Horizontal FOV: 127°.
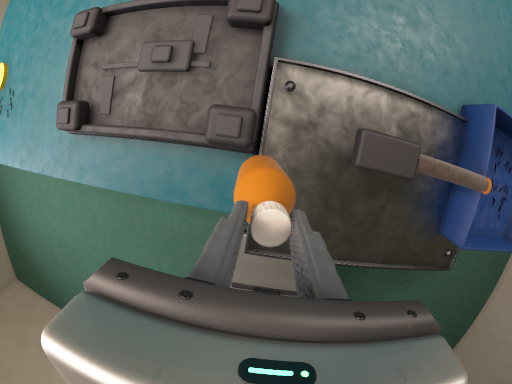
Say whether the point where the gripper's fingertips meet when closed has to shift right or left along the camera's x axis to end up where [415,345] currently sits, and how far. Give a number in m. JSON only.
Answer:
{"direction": "right", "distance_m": 0.039}

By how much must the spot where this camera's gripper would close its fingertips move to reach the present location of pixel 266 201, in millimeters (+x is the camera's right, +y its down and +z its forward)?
(-2, -15, -7)

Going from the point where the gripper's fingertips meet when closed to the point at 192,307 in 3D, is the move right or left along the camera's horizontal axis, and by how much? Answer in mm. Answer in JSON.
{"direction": "left", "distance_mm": 31}

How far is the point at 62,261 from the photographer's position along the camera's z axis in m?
1.700

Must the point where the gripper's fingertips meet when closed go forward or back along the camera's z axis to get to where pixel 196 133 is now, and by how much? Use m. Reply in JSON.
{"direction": "forward", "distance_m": 0.337}

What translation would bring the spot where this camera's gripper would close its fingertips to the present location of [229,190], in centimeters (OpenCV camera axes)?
(-8.6, -2.7, 44.0)

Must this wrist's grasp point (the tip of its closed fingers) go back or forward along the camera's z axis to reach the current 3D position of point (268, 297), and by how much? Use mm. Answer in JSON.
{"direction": "back", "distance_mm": 134}

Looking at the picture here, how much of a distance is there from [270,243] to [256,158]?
0.168m

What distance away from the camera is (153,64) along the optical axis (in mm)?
507

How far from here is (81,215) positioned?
60.22 inches

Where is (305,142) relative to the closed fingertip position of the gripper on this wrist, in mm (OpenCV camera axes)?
(116, -150, 369)

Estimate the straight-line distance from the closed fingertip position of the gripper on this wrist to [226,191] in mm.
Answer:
452

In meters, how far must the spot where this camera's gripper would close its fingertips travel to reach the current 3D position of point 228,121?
0.338

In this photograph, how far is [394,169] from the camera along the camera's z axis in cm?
45.8

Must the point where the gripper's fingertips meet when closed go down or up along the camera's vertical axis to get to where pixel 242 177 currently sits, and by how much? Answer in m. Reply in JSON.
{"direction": "up", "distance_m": 0.039}

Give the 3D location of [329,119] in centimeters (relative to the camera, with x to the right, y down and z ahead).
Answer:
(18.9, -18.7, 55.6)

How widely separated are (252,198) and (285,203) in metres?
0.033

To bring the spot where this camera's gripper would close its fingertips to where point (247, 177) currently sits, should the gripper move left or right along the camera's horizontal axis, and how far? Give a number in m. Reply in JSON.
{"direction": "left", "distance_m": 0.021}

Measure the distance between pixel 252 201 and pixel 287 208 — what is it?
0.037 meters

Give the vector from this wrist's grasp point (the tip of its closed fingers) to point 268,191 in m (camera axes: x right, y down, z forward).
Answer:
(0.000, -0.023, 0.014)
